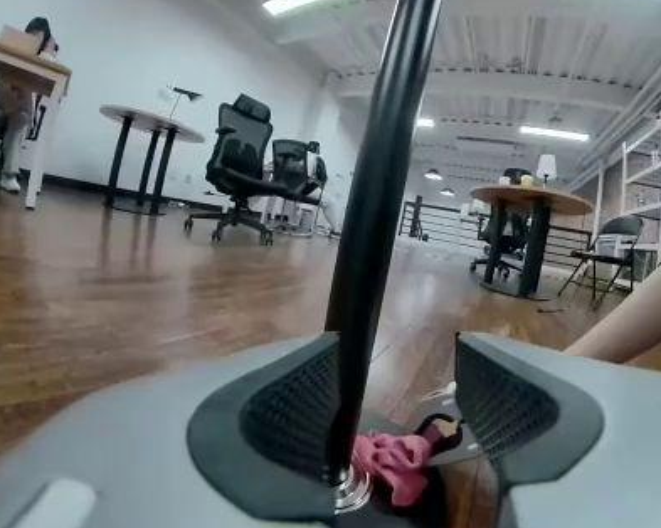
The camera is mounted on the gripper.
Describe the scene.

A low view across an office-like room with a shiny wooden floor, white walls and ceiling lights. There are round tables, black office chairs and a folding chair, and a person is partly visible at a desk on the left. In front, a black pole stands between two grey gripper jaws, with a pink cloth near its base.

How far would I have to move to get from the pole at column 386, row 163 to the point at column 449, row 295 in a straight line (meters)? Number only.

1.32

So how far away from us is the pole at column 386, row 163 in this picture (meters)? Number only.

0.19

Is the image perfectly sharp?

No, it's a bit soft.

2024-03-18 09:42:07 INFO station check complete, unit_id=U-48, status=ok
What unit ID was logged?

The logged unit ID is U-48.

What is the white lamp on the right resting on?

It is on a round wooden-topped table.

